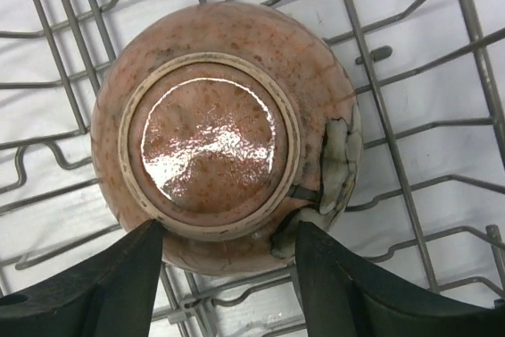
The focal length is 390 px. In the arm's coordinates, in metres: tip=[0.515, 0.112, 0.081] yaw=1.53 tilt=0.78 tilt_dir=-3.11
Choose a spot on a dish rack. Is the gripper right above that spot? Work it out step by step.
Dish rack: at (21, 226)
Spot straight below the gripper: (227, 226)
Offset right in the image ≈ -0.129 m
Offset up in the image ≈ -0.016 m
Image right, in the arm's axes = (cos(yaw), sin(yaw)) = (cos(1.53), sin(1.53)) = (0.041, 0.999)
Image up, in the arm's axes = (-sin(yaw), cos(yaw)) = (-0.999, 0.041)
Move = offset right × image right + offset up × image up = -0.129 × (0.041, 0.999) + (-0.016) × (-0.999, 0.041) = (0.011, -0.130) m
Target = tip + move = (0.515, 0.112) + (0.011, -0.130) = (0.526, -0.018) m
Distance to move = √(0.011² + (-0.130)²) = 0.130 m
Lined up (within 0.02 m)? 0.130 ≥ 0.02, so no
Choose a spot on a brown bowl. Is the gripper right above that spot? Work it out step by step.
Brown bowl: at (226, 125)
Spot straight below the gripper: (227, 226)
Offset right in the image ≈ 0.001 m
Offset up in the image ≈ 0.038 m
Image right, in the arm's axes = (cos(yaw), sin(yaw)) = (cos(1.53), sin(1.53)) = (0.041, 0.999)
Image up, in the arm's axes = (-sin(yaw), cos(yaw)) = (-0.999, 0.041)
Move = offset right × image right + offset up × image up = 0.001 × (0.041, 0.999) + 0.038 × (-0.999, 0.041) = (-0.038, 0.003) m
Target = tip + move = (0.515, 0.112) + (-0.038, 0.003) = (0.477, 0.115) m
Distance to move = √((-0.038)² + 0.003²) = 0.038 m
Lined up (within 0.02 m)? 0.038 ≥ 0.02, so no
